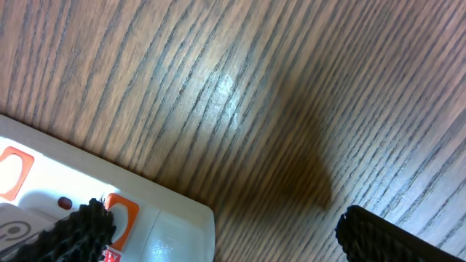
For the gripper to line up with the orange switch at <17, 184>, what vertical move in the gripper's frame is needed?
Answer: Up 6 millimetres
